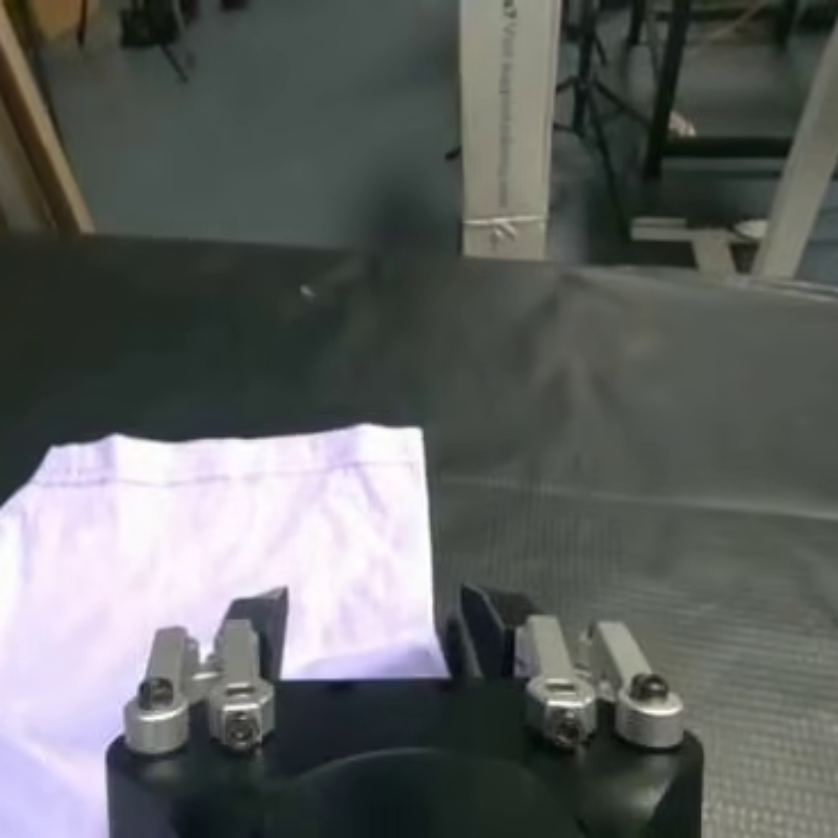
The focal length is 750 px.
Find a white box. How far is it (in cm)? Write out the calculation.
Pixel: (522, 92)
Opposite edges: (463, 129), (549, 129)
Apparent size = 549 - 463 = 86 px
Real size ≈ 10.7 cm
Distance from the camera = focal length × real size / apparent size = 750 × 10.7 / 86 = 93.3 cm
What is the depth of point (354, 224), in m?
2.02
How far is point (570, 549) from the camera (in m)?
0.25
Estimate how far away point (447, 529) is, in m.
0.27
